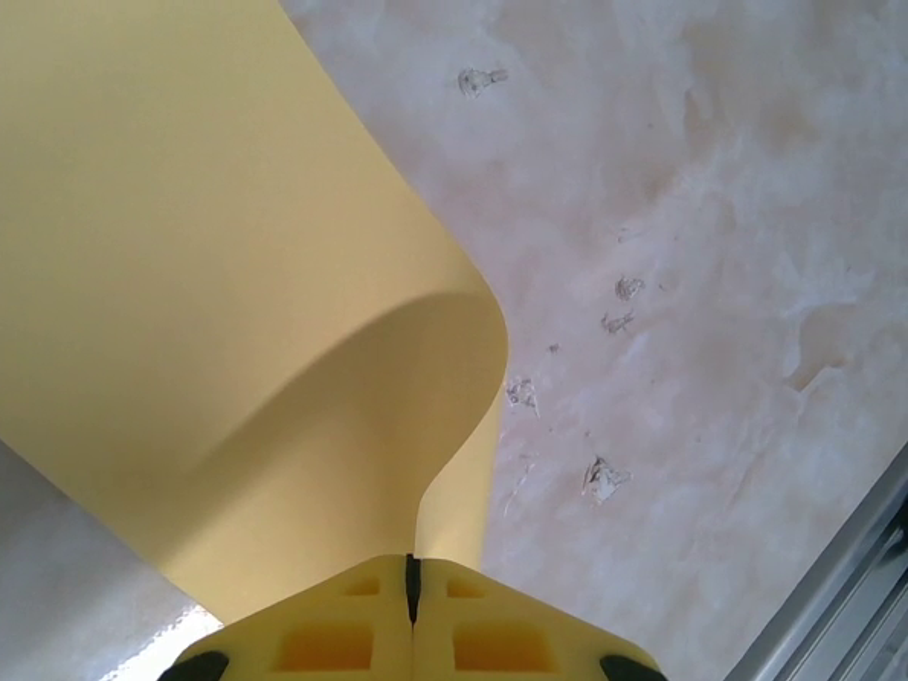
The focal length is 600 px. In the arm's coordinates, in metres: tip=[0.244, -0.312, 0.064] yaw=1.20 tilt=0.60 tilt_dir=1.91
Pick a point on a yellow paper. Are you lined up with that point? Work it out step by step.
Yellow paper: at (203, 309)
Where the gripper would land if it went straight down: (314, 506)
Error right in the image ≈ -0.024 m
Error up in the image ≈ 0.044 m
Image right, in the arm's axes = (cos(yaw), sin(yaw)) = (cos(1.20), sin(1.20)) = (0.362, 0.932)
Image up, in the arm's axes = (-sin(yaw), cos(yaw)) = (-0.932, 0.362)
Move = error right × image right + error up × image up = -0.024 × (0.362, 0.932) + 0.044 × (-0.932, 0.362) = (-0.050, -0.006) m
Target = tip + move = (0.244, -0.312) + (-0.050, -0.006) = (0.194, -0.318) m
Length of the move = √((-0.050)² + (-0.006)²) = 0.050 m
Lined up (within 0.02 m)? 0.050 ≥ 0.02, so no
